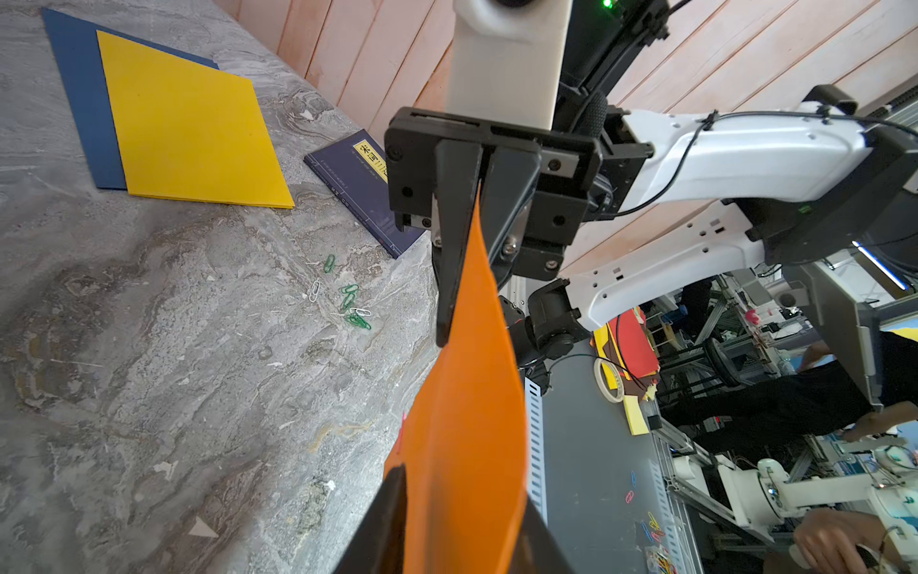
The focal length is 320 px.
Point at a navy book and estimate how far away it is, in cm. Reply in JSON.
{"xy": [349, 164], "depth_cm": 48.2}
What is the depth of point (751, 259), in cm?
34.2
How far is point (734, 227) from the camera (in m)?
0.344
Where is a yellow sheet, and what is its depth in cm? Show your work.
Location: (196, 148)
Opposite edges: (117, 134), (258, 107)
Apparent size = √((258 − 117)² + (134 − 107)²) = 144 px
True size ≈ 16.1 cm
Distance from the camera = focal length × true size / apparent size = 320 × 16.1 / 144 = 35.8 cm
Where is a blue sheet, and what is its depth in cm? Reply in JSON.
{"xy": [71, 32], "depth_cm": 33.1}
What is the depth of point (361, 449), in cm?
32.0
